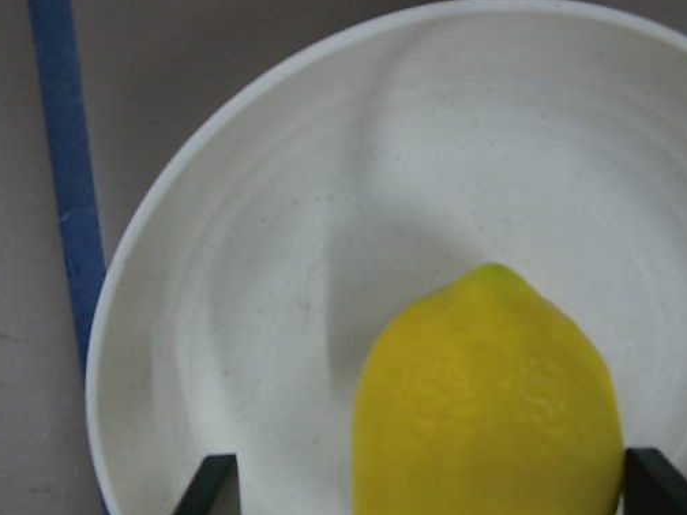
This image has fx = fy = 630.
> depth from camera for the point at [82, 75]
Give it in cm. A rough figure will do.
16 centimetres.
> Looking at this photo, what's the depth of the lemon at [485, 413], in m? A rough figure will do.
0.12 metres.
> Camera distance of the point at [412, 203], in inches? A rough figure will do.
7 inches.
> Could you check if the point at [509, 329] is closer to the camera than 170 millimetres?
Yes.
